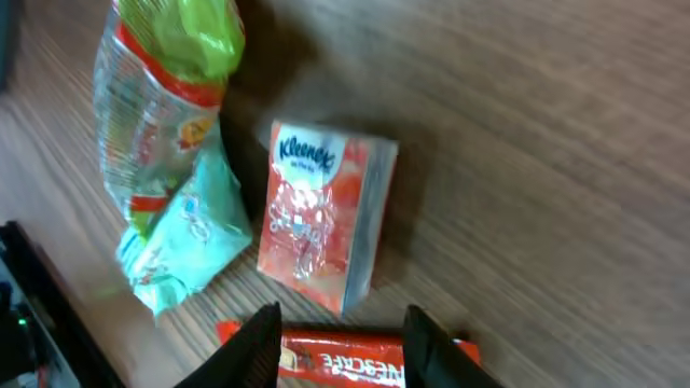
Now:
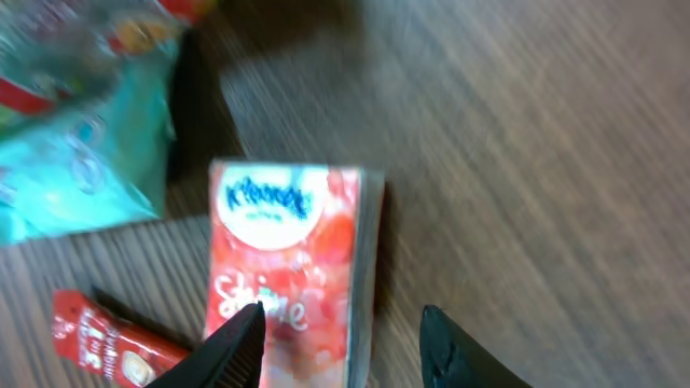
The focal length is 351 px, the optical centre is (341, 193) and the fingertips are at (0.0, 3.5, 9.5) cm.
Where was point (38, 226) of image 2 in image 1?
[188, 283]
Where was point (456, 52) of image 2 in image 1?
[394, 30]
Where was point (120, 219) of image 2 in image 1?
[230, 252]
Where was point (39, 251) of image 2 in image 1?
[196, 305]
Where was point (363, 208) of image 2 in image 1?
[370, 171]
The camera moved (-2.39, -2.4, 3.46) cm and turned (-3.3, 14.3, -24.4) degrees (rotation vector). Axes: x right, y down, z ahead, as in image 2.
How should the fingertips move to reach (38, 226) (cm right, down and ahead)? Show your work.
In image 1: (188, 283)
Lens distortion: small
With the camera's turn undone = (188, 283) rotated by (3.3, -14.3, 24.4) degrees = (48, 173)
Parallax in y = 173 - 226 = -53 px
Pixels from centre = 173 - 193 = -20 px
Depth = (focal length * move down - pixels from centre * move ahead) / parallax = (351 * (-2.4) - (-20) * 3.46) / (-53) = (-842.4 - (-69.2)) / (-53) = -773.2 / (-53) = 14.6 cm
Right of the camera: about -12.8 cm
Down from the camera: about 1.4 cm
From the fingertips = (right, down, depth) - fingertips = (-12.8, 1.4, 14.6) - (0.0, 3.5, 9.5) = (-12.8, -2.1, 5.1) cm
Between the fingers? no
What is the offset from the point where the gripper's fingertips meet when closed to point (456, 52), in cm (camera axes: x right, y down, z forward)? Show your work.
In image 1: (394, 30)
Lens distortion: small
With the camera's turn undone = (394, 30) rotated by (3.3, -14.3, 24.4) degrees = (375, 29)
Parallax in x = 375 - 456 = -81 px
Pixels from centre = 375 - 341 = 34 px
Depth = (focal length * move right - pixels from centre * move ahead) / parallax = (351 * (-2.39) - 34 * 3.46) / (-81) = (-838.89 - 117.64) / (-81) = -956.53 / (-81) = 11.8 cm
Right of the camera = (x - centre x) * depth / focal length = (456 - 341) * 11.8 / 351 = 3.9 cm
Down from the camera = (y - centre y) * depth / focal length = (52 - 193) * 11.8 / 351 = -4.7 cm
From the fingertips = (right, down, depth) - fingertips = (3.9, -4.7, 11.8) - (0.0, 3.5, 9.5) = (3.9, -8.2, 2.3) cm
Between the fingers? no
